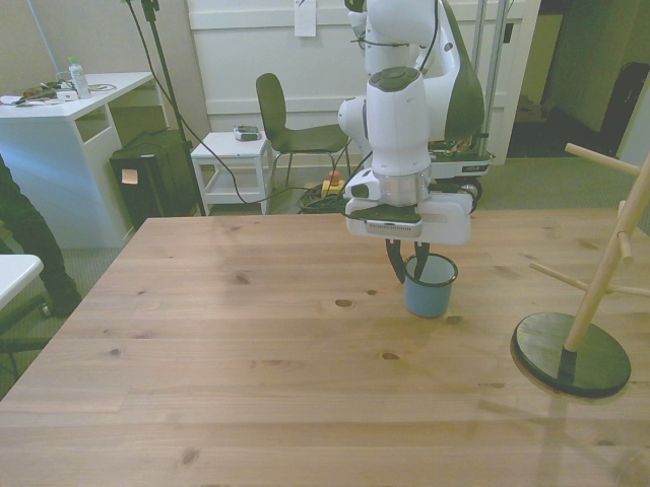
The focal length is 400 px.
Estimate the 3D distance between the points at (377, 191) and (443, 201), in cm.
9.7
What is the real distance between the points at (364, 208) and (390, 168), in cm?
10.5
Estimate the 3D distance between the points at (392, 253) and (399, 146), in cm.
20.5
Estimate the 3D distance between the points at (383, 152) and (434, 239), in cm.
16.5
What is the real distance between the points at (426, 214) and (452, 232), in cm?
4.8
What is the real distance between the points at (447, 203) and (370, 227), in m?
0.14
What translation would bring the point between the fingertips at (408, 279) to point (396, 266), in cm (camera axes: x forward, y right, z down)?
-1.7, -2.5, -2.5
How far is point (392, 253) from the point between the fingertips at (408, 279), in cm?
6.5
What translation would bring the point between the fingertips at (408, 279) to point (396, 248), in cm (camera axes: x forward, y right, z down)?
-3.9, -2.9, -5.7
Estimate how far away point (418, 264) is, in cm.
66.8
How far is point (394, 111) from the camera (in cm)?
51.6
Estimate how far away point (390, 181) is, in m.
0.57
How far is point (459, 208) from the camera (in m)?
0.57
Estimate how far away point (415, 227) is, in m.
0.62
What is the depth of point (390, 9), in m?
0.67
